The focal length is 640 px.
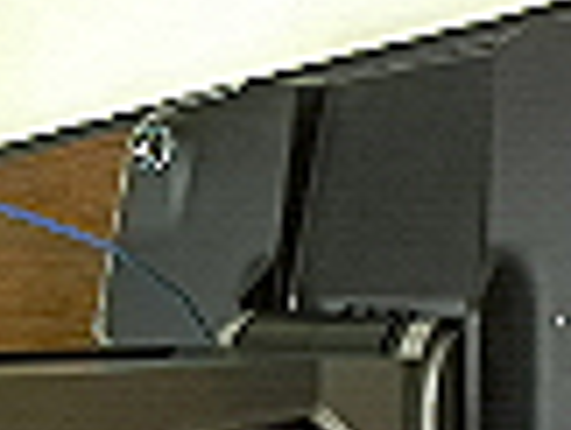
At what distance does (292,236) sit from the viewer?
601 millimetres

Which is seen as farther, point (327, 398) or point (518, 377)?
point (518, 377)

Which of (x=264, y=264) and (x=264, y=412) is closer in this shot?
(x=264, y=412)

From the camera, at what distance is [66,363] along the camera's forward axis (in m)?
0.23

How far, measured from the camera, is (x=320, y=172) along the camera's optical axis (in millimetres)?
630

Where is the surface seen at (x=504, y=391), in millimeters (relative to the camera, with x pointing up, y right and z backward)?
(-123, 152, -433)

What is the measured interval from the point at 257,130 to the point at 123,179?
0.802ft

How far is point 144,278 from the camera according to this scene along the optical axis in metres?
0.67

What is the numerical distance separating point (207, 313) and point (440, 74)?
0.31 metres

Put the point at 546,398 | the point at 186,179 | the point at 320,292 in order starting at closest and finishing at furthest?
the point at 546,398, the point at 320,292, the point at 186,179

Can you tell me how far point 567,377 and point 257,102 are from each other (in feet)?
1.28

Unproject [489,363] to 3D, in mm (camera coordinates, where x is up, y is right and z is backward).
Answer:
(-105, 144, -441)

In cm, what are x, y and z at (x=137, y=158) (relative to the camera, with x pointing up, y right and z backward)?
(6.3, -16.4, -72.2)

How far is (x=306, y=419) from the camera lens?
0.33 m

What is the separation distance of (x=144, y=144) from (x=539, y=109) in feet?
1.36

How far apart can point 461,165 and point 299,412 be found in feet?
0.99

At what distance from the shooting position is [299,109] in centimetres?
62.8

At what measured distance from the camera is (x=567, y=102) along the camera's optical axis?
46.6cm

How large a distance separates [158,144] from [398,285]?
1.033 ft

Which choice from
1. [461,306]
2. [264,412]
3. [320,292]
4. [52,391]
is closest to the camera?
[52,391]

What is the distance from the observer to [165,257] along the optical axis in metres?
0.67

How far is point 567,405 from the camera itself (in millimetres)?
413

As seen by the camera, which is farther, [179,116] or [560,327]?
[179,116]
